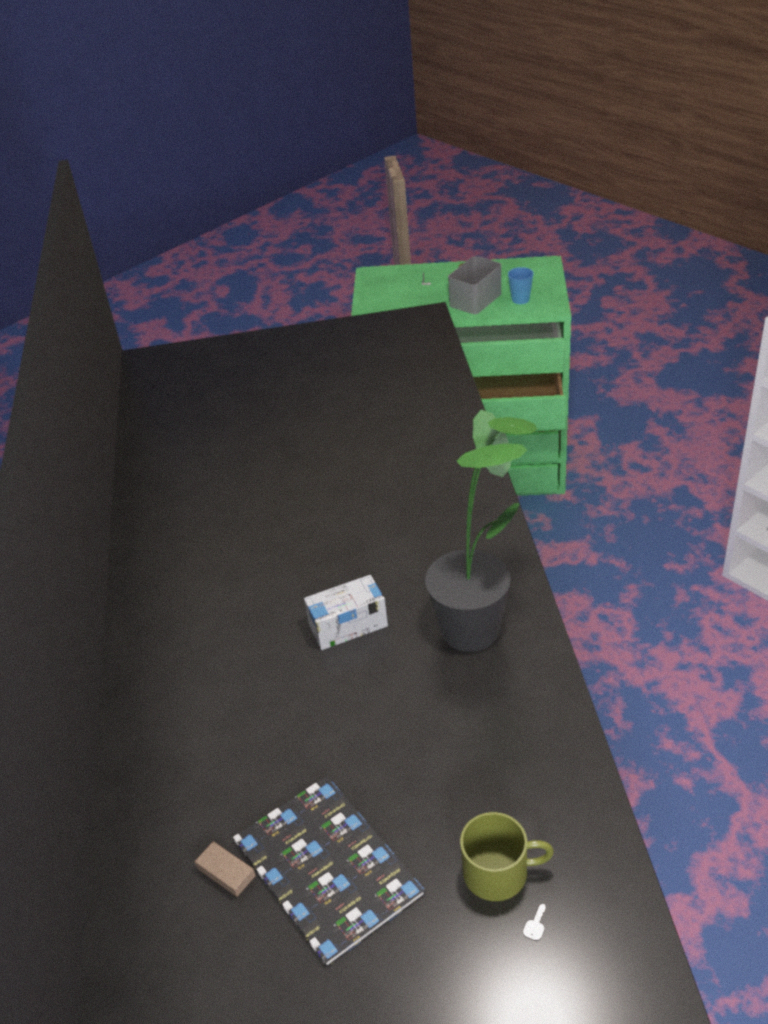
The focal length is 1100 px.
Question: What's the straight distance from the spot at pixel 142,942 over to the book seen at 328,869?
a: 0.51 metres
b: 0.27 metres
Answer: b: 0.27 metres

Question: What's the straight distance from the box seen at 225,868 over to the mug seen at 497,851?
a: 0.80 metres
b: 0.56 metres
c: 0.39 metres
Answer: c: 0.39 metres

Question: What's the straight distance from the spot at pixel 332,942 over to the key seen at 535,926?
a: 2.20 metres
b: 0.28 metres
c: 0.55 metres
d: 1.10 metres
Answer: b: 0.28 metres

Question: What's the straight distance from the spot at pixel 288,819 over to the spot at pixel 584,447?
a: 0.25 metres
b: 0.49 metres
c: 1.96 metres
d: 0.98 metres
Answer: c: 1.96 metres

Question: What's the straight distance from the spot at pixel 453,589 over to the spot at pixel 621,182?
a: 9.50 metres
b: 3.10 metres
c: 5.42 metres
Answer: b: 3.10 metres

